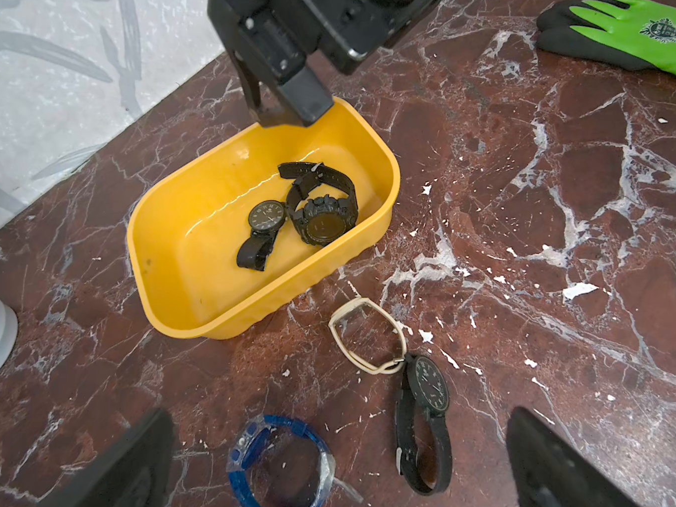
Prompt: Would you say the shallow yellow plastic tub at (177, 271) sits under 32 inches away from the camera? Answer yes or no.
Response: Yes

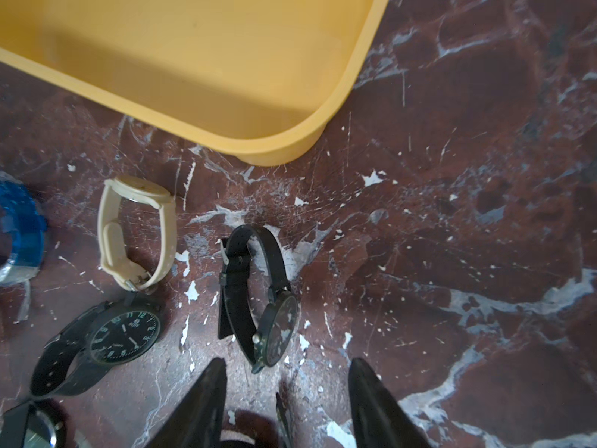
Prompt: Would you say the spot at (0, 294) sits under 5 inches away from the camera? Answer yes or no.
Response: No

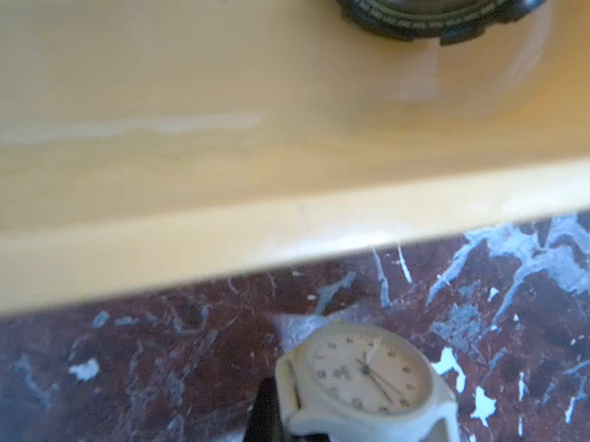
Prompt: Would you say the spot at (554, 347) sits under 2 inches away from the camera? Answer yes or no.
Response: No

